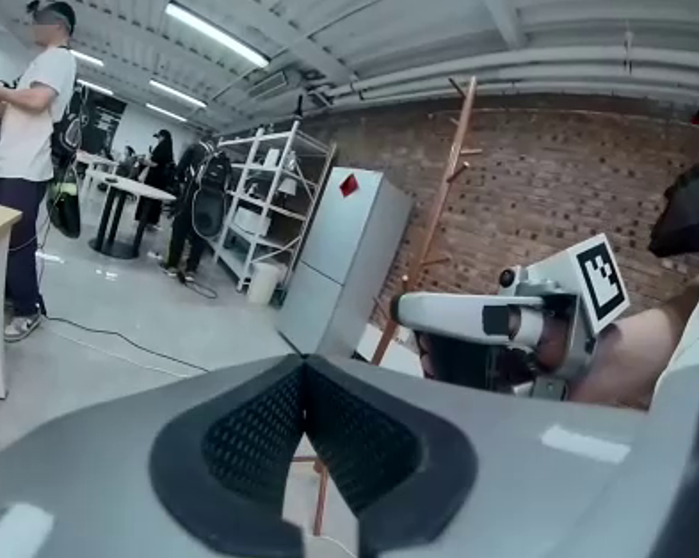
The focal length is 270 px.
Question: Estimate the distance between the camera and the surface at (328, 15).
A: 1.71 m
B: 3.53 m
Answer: A

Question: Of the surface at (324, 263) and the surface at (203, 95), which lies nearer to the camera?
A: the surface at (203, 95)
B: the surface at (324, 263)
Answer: B

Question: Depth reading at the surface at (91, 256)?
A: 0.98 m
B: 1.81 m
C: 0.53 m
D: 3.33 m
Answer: B

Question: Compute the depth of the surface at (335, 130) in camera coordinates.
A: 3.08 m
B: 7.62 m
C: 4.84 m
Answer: A

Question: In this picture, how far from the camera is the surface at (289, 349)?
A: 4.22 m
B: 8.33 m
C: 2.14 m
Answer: C

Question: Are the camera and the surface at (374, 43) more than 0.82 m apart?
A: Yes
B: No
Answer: A

